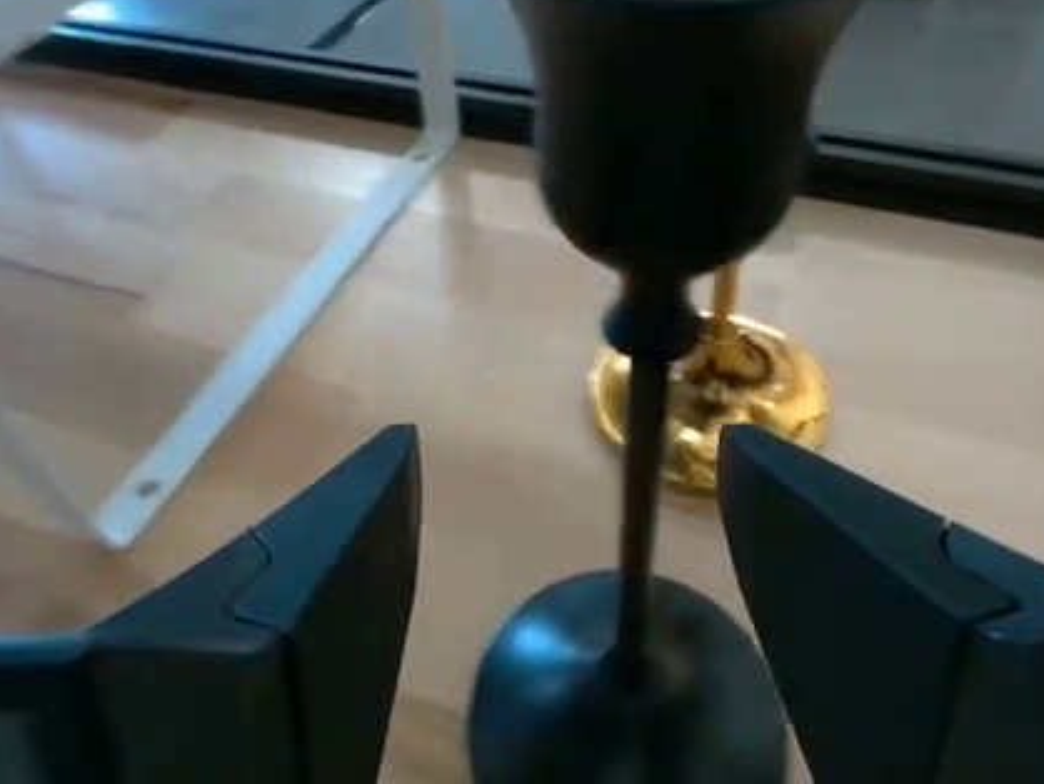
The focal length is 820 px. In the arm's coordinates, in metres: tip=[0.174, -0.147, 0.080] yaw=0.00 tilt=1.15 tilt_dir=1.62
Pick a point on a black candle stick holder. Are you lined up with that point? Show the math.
Black candle stick holder: pixel (660, 183)
Going straight down, the gripper lands at: (602, 690)
Error right in the picture ≈ 0.009 m
Error up in the picture ≈ 0.002 m
Picture right, in the arm's axes = (cos(yaw), sin(yaw)) = (cos(0.00), sin(0.00)) = (1.000, 0.000)
Picture up, in the arm's axes = (-sin(yaw), cos(yaw)) = (0.000, 1.000)
Move = error right · picture right + error up · picture up = 0.009 · (1.000, 0.000) + 0.002 · (0.000, 1.000) = (0.009, 0.002) m
New position = tip + move = (0.174, -0.147) + (0.009, 0.002) = (0.183, -0.145) m
Length of the move = √(0.009² + 0.002²) = 0.009 m
Lined up (within 0.02 m)? 0.009 < 0.02, so yes
